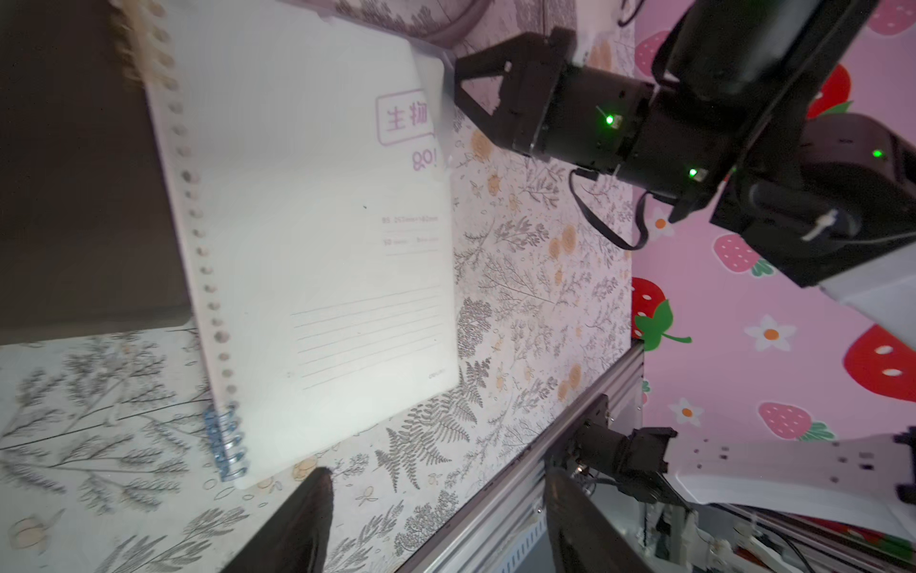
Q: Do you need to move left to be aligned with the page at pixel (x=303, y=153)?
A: yes
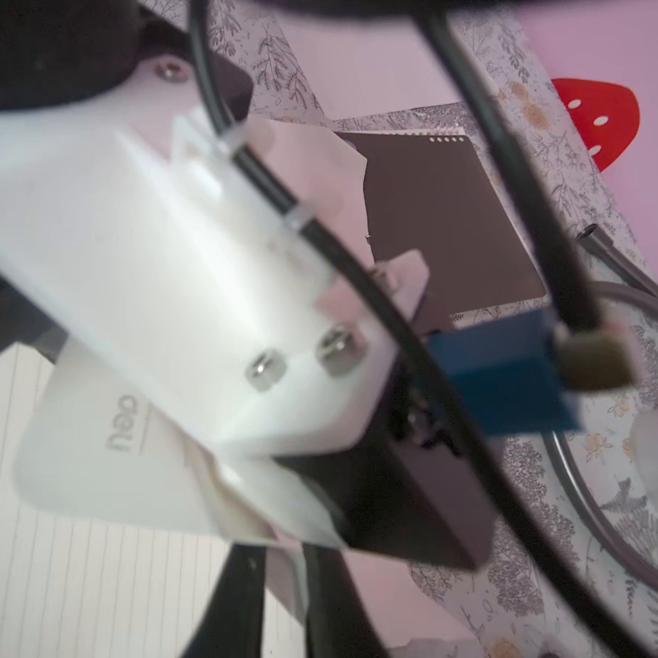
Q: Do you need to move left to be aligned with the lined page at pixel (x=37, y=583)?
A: yes
